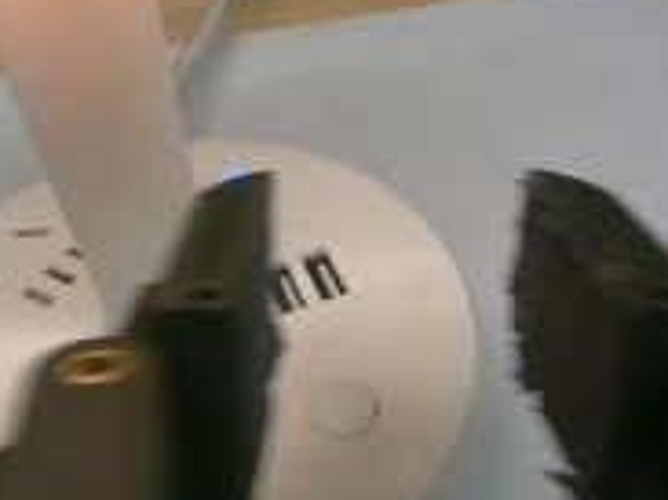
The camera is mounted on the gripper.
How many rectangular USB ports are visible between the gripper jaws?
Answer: Two USB ports
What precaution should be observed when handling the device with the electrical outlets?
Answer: Keep it dry and avoid the socket openings.
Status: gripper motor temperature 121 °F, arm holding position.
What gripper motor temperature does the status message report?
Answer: The reported gripper motor temperature is 121 °F.
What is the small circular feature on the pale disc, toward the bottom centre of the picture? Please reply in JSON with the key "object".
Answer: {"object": "round button"}
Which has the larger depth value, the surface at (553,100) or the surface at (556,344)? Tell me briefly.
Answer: the surface at (553,100)
